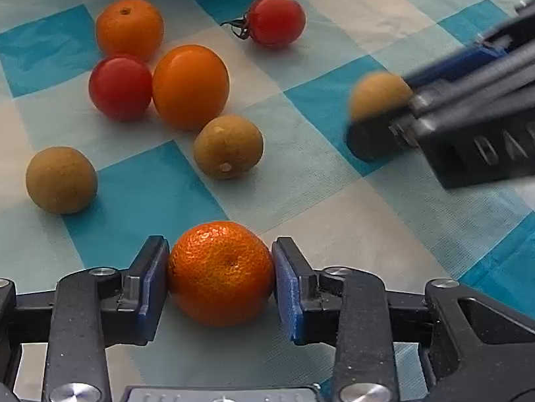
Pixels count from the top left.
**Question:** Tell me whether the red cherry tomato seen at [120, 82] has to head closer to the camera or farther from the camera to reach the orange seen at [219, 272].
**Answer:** closer

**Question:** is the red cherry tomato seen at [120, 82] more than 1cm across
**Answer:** yes

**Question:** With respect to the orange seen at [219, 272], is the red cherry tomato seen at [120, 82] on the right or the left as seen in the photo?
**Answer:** left

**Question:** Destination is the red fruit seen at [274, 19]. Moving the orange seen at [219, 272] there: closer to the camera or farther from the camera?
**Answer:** farther

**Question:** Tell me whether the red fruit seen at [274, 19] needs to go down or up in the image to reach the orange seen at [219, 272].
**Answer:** down

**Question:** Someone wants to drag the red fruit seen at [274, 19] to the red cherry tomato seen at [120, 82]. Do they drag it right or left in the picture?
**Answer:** left

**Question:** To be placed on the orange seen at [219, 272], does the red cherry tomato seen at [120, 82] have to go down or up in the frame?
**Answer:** down

